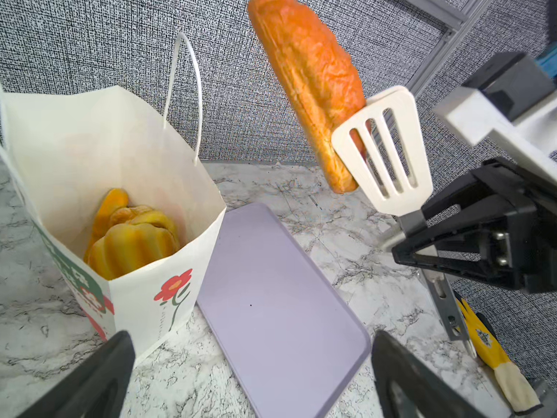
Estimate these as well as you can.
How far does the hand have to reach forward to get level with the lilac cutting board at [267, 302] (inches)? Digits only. 10.9
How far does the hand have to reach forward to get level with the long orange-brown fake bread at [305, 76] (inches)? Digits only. 4.3
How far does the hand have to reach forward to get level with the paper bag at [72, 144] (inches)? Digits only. 9.0
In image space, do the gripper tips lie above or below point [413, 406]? Above.
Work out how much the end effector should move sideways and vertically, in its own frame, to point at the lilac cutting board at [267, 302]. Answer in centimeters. right: 3.8; down: 27.6
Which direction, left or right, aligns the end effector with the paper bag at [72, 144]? left
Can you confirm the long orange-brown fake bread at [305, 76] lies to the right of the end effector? Yes.
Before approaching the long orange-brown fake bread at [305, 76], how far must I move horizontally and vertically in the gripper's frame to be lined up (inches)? right: 1.5; up: 3.4
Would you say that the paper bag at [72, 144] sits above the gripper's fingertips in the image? Yes.
